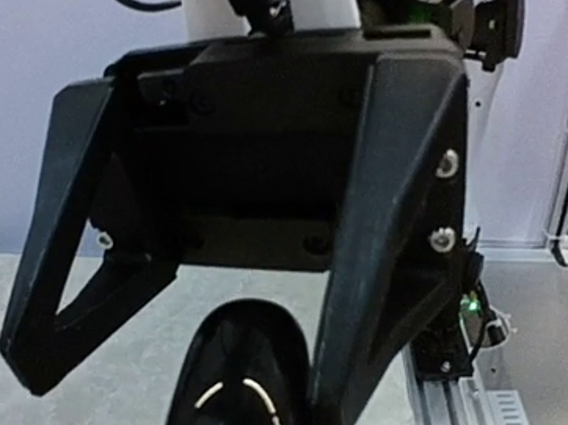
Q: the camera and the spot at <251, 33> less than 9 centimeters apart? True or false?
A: False.
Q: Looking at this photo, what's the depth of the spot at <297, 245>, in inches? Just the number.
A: 6.0
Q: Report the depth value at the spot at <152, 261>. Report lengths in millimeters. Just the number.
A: 151
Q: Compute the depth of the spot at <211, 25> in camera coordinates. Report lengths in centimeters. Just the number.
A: 14.5
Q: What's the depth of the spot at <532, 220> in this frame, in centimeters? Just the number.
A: 81.4
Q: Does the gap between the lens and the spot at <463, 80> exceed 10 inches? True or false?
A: False.
